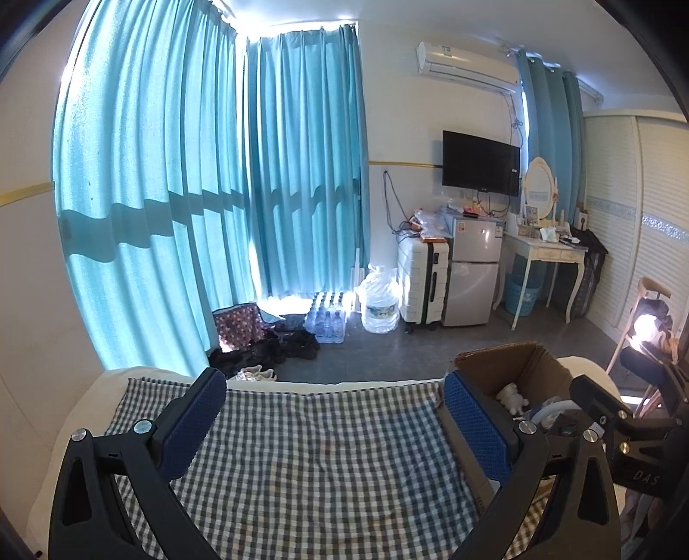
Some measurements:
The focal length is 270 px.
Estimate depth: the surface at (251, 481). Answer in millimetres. 361 mm
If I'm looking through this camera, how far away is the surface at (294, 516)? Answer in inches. 12.2 in
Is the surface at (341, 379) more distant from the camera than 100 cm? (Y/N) Y
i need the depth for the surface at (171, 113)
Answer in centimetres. 84.2 cm
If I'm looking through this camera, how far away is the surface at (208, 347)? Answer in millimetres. 1420 mm
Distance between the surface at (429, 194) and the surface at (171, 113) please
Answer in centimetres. 177.8 cm
